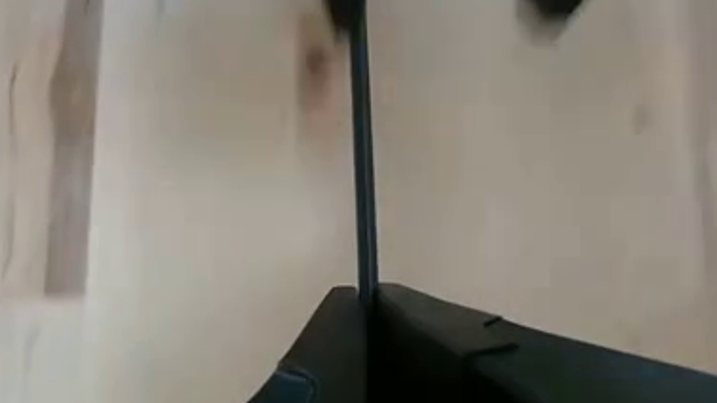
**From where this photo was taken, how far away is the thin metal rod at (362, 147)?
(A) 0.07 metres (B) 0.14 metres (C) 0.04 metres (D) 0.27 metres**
B

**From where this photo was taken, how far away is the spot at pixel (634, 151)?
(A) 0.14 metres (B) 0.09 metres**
A

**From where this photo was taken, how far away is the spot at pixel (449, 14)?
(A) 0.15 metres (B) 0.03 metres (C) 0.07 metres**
A

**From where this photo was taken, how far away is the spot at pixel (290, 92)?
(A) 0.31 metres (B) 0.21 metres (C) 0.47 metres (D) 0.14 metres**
D

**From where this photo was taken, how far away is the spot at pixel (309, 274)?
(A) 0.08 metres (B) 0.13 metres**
B

